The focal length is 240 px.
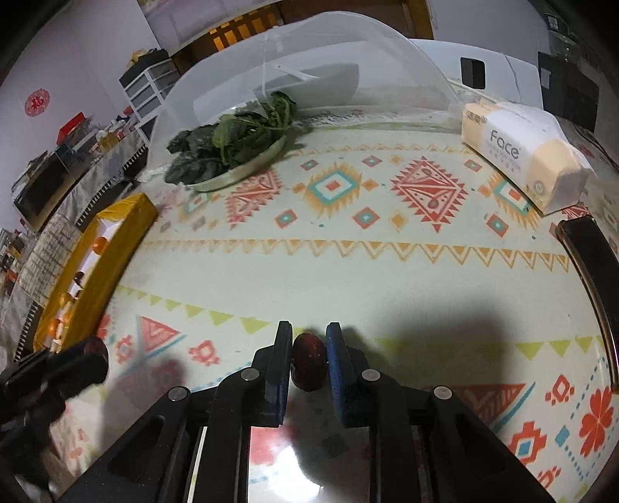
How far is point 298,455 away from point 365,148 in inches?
11.45

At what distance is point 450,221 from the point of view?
0.157 meters

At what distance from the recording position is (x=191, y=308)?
0.179 meters

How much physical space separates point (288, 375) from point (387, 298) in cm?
8.2

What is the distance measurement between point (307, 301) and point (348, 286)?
0.093ft

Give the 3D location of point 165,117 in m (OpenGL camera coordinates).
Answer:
(-0.323, 0.343, -0.394)

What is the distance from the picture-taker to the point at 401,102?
240 mm

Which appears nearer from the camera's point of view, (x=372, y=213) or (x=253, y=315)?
(x=253, y=315)

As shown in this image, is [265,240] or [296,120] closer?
[265,240]

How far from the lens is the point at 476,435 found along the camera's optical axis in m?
0.043

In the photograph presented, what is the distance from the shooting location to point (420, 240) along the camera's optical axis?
0.155 meters

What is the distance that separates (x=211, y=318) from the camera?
167 mm

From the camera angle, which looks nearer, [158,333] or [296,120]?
[158,333]

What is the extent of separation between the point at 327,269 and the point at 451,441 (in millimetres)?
132

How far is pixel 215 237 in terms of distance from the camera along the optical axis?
0.223m

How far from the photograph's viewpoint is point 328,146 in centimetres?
27.0

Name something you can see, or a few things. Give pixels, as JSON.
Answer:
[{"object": "flat black slab", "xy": [592, 247]}, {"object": "see-through mesh dome", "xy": [309, 58]}, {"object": "soft plastic-wrapped tissue pack", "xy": [522, 154]}]

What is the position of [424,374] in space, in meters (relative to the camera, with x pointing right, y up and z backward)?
(0.064, -0.058, -0.106)
